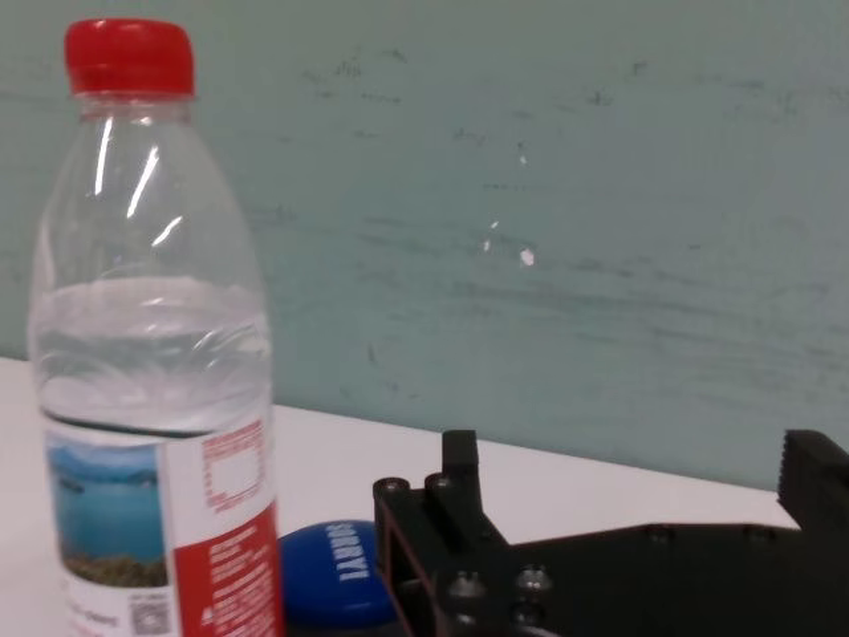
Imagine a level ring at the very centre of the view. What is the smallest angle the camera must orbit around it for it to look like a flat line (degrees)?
15
